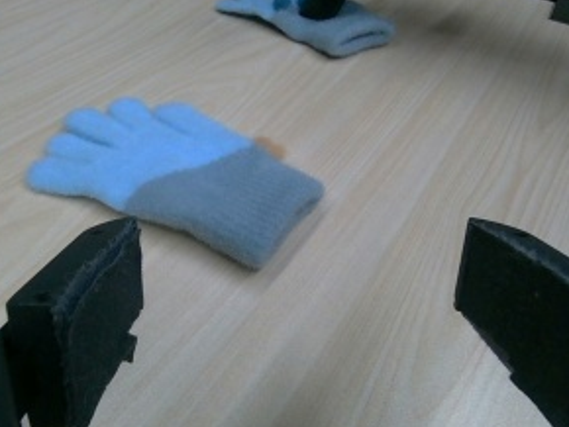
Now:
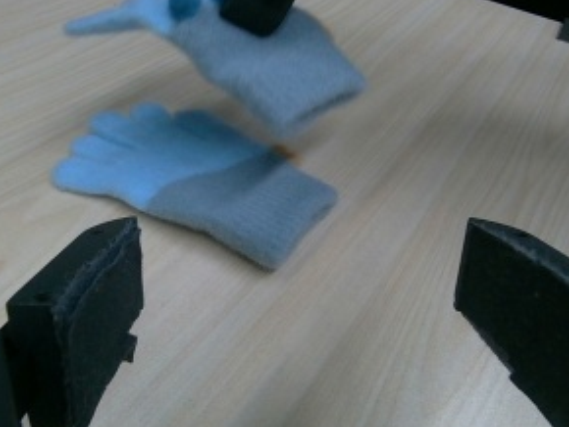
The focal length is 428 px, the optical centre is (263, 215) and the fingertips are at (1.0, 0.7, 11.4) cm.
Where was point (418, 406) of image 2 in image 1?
[411, 407]
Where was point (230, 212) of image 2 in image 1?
[211, 210]
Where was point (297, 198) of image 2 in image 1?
[281, 193]
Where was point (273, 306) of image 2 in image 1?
[259, 307]
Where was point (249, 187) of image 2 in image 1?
[231, 183]
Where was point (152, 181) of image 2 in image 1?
[130, 179]
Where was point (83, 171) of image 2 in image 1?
[59, 171]
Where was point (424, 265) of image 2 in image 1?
[415, 259]
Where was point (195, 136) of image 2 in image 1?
[175, 130]
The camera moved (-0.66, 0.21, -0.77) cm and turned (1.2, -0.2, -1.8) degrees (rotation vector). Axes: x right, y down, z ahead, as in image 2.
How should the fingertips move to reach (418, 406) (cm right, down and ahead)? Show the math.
Match in image 1: (411, 407)
Lens distortion: small
With the camera's turn undone = (411, 407) rotated by (-1.2, 0.2, 1.8) degrees = (408, 423)
Shift in y = 423 − 406 = 17 px
Pixels from centre = 423 − 215 = 208 px
Depth = (focal length × move down − pixels from centre × move ahead) / shift = (428 × 0.21 − 208 × (-0.77)) / 17 = (89.88 − (-160.16)) / 17 = 250.04 / 17 = 14.7 cm
Right of the camera = (x − centre x) × depth / focal length = (418 − 263) × 14.7 / 428 = 5.3 cm
Down from the camera = (y − centre y) × depth / focal length = (406 − 215) × 14.7 / 428 = 6.6 cm
Offset = (right, down, depth) − fingertips = (5.3, 6.6, 14.7) − (1.0, 0.7, 11.4) = (4.3, 5.9, 3.3) cm
Between the fingers? no
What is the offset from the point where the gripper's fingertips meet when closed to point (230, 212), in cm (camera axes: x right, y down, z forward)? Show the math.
Match in image 1: (211, 210)
Lens distortion: small
With the camera's turn undone = (211, 210) rotated by (-1.2, 0.2, 1.8) degrees = (213, 217)
Shift in x = 213 − 230 = -17 px
Pixels from centre = 213 − 263 = -50 px
Depth = (focal length × move right − pixels from centre × move ahead) / shift = (428 × (-0.66) − (-50) × (-0.77)) / (-17) = (-282.48 − 38.5) / (-17) = -320.98 / (-17) = 18.9 cm
Right of the camera = (x − centre x) × depth / focal length = (230 − 263) × 18.9 / 428 = -1.5 cm
Down from the camera = (y − centre y) × depth / focal length = (212 − 215) × 18.9 / 428 = -0.1 cm
Offset = (right, down, depth) − fingertips = (-1.5, -0.1, 18.9) − (1.0, 0.7, 11.4) = (-2.5, -0.8, 7.5) cm
Between the fingers? no
